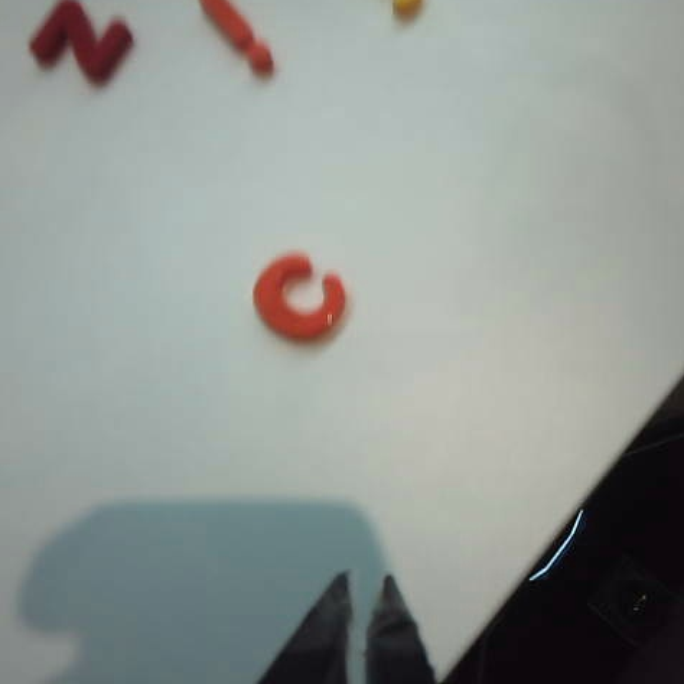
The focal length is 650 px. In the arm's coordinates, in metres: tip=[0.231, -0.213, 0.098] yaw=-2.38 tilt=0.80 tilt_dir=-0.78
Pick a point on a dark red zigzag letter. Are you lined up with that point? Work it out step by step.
Dark red zigzag letter: pixel (82, 41)
Where the gripper would land if it went straight down: (396, 574)
Gap right in the image: about -0.094 m
Gap up in the image: about 0.143 m
Image right, in the arm's axes = (cos(yaw), sin(yaw)) = (cos(-2.38), sin(-2.38)) = (-0.724, -0.690)
Image up, in the arm's axes = (-sin(yaw), cos(yaw)) = (0.690, -0.724)
Move = gap right * image right + gap up * image up = -0.094 * (-0.724, -0.690) + 0.143 * (0.690, -0.724) = (0.167, -0.039) m
Goal = tip + move = (0.231, -0.213) + (0.167, -0.039) = (0.398, -0.252) m
Distance to move = sqrt(0.167^2 + (-0.039)^2) = 0.171 m
Lined up (within 0.02 m)? 0.171 >= 0.02, so no
